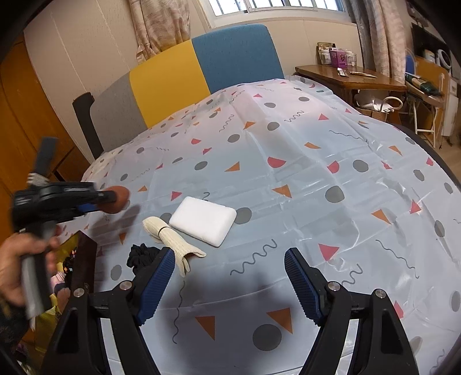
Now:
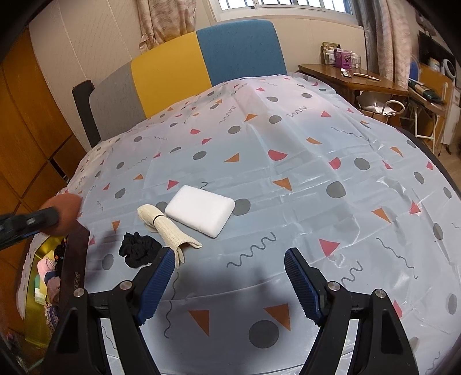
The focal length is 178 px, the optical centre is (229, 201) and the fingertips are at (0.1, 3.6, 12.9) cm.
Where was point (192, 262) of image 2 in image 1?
[197, 271]
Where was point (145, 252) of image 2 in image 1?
[151, 261]
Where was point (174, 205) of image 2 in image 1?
[178, 216]
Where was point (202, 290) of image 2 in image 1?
[208, 297]
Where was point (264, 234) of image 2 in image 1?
[265, 242]
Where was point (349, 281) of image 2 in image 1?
[349, 284]
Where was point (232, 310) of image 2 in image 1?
[236, 315]
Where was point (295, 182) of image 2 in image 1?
[294, 189]
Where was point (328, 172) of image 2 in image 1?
[327, 177]
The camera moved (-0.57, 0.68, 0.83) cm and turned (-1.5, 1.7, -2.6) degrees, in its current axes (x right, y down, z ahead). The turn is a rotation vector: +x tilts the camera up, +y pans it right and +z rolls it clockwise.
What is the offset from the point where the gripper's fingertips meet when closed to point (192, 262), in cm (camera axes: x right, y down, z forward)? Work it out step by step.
Match in image 1: (197, 271)
Lens distortion: small
With the camera's turn undone = (197, 271) rotated by (1.5, -1.7, 2.6) degrees = (189, 264)
Parallax in x = 189 − 192 = -3 px, too small to triangulate
Depth by eye ≈ 21.2 cm
Right of the camera ≈ -4.7 cm
Down from the camera ≈ 7.8 cm
Offset = (right, down, depth) − fingertips = (-4.7, 7.8, 21.2) − (0.1, 3.6, 12.9) = (-4.8, 4.2, 8.3) cm
Between the fingers? no
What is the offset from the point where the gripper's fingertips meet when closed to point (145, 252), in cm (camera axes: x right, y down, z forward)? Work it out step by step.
Match in image 1: (151, 261)
Lens distortion: too large to triangulate
Depth by eye ≈ 20.8 cm
Right of the camera ≈ -11.0 cm
Down from the camera ≈ 6.7 cm
Offset = (right, down, depth) − fingertips = (-11.0, 6.7, 20.8) − (0.1, 3.6, 12.9) = (-11.1, 3.1, 7.9) cm
Between the fingers? no
